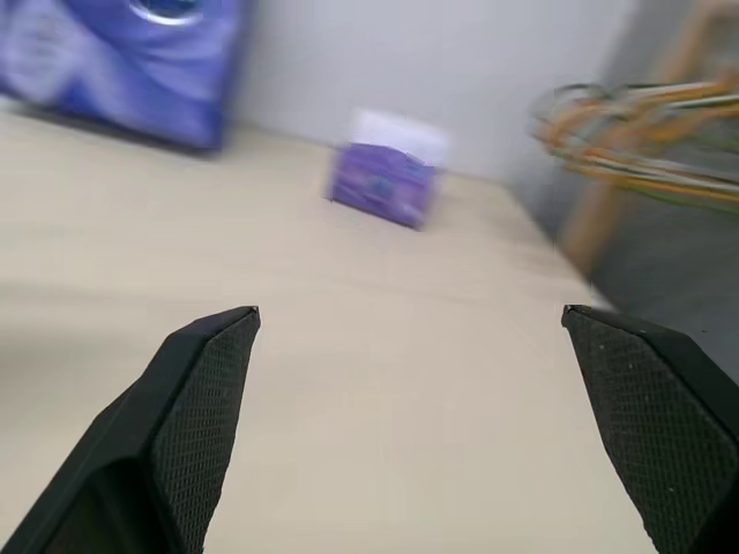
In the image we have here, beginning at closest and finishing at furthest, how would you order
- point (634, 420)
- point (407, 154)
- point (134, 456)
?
point (134, 456), point (634, 420), point (407, 154)

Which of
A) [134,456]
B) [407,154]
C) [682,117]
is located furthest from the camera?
[407,154]

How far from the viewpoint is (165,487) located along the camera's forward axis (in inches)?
2.39

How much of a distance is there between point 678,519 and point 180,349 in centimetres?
8.1

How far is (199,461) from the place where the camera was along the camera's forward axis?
0.07 meters

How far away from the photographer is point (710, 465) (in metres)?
0.06

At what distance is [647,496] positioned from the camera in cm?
7.4

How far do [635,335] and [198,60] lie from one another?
1.693 feet

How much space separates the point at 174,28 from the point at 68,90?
133mm

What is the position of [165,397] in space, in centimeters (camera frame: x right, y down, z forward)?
(-2.8, 1.7, 6.5)

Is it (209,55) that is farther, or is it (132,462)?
(209,55)

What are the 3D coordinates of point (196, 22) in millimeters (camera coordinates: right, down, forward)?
(-174, -267, 468)

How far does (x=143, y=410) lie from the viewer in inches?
2.48

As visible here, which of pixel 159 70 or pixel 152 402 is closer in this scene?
pixel 152 402

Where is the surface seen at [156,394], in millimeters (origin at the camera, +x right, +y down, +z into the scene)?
(-30, 17, 66)

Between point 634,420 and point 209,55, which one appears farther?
point 209,55

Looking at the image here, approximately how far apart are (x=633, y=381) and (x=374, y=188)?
442 mm

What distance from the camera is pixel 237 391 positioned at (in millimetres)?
91

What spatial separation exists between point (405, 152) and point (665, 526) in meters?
0.48

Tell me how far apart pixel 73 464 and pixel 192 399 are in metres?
0.02

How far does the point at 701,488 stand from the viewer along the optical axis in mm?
62

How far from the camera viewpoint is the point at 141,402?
6.5 cm

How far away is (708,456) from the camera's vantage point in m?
0.06
